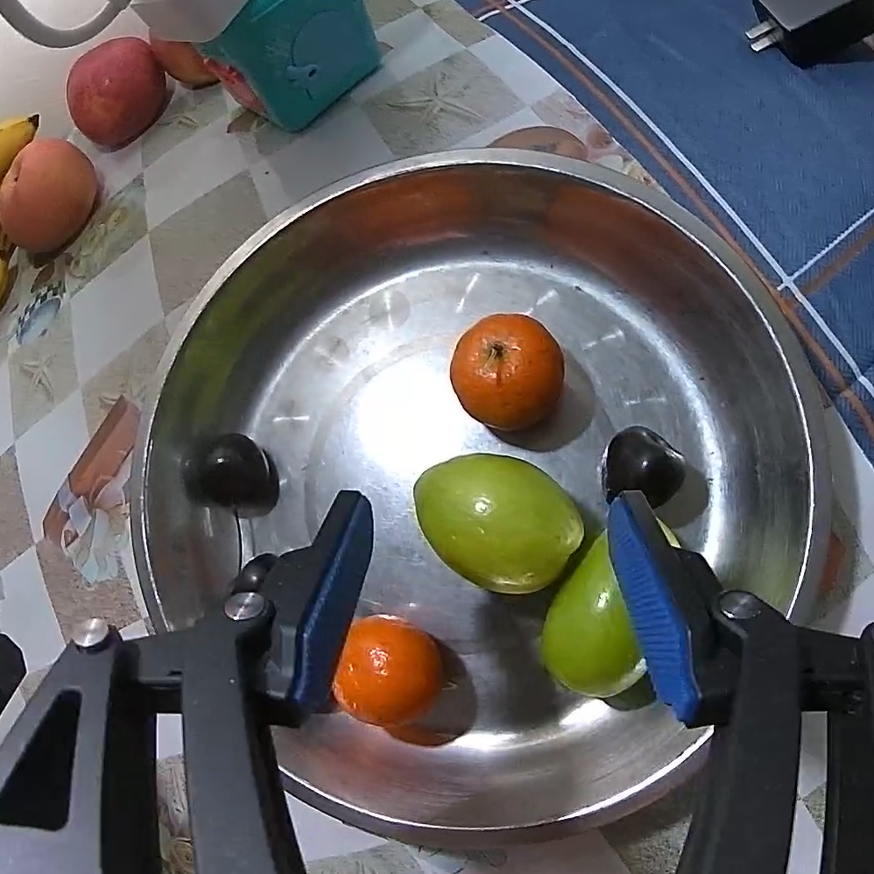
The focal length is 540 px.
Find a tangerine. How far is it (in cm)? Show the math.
Pixel: (507, 369)
Opposite edges: (507, 313), (507, 433)
Apparent size = 433 - 313 = 120 px
Actual size ≈ 3.7 cm
Depth = focal length × actual size / apparent size = 540 × 3.7 / 120 = 16.6 cm
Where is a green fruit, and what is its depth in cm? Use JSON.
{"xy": [498, 522], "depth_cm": 14.1}
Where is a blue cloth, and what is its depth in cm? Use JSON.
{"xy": [708, 53], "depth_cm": 23.4}
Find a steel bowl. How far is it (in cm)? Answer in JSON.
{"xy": [778, 377], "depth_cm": 14.7}
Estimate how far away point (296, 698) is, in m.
0.06
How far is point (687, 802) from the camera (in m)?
0.13
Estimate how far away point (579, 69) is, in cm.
23.8
